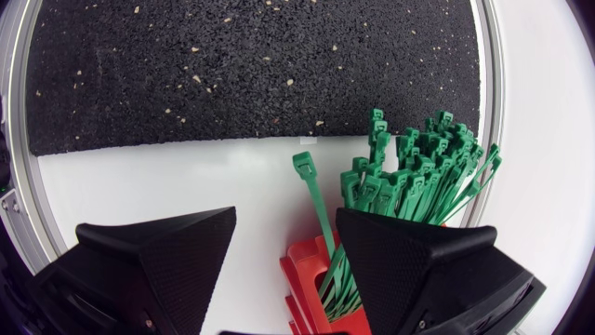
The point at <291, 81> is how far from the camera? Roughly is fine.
0.14 m
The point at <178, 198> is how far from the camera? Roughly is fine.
0.15 m
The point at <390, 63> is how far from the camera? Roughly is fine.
0.16 m
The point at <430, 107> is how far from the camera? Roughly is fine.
0.19 m
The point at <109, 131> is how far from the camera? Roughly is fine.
0.11 m
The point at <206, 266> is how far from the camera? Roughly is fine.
0.08 m
